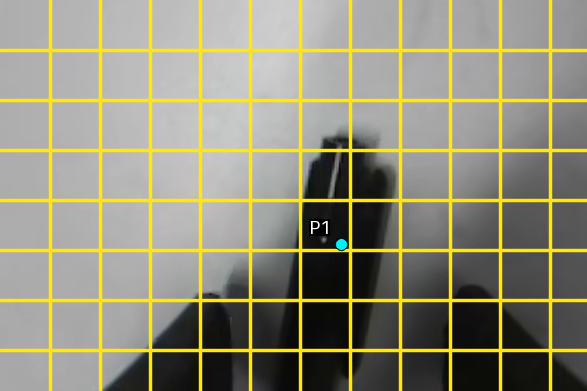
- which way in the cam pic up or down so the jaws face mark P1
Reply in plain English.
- In the gripper's camera frame, the direction toward mark P1 is up.
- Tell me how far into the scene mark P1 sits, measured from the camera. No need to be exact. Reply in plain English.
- The z-distance from the camera to mark P1 is 10 centimetres.
